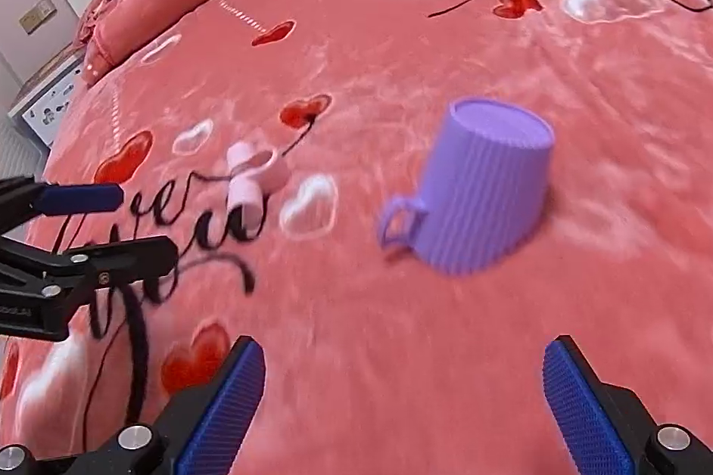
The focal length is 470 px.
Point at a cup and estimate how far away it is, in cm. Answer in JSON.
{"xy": [481, 194], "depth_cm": 21.2}
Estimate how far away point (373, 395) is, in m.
0.20
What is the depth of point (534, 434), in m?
0.18
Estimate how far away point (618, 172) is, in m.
0.24
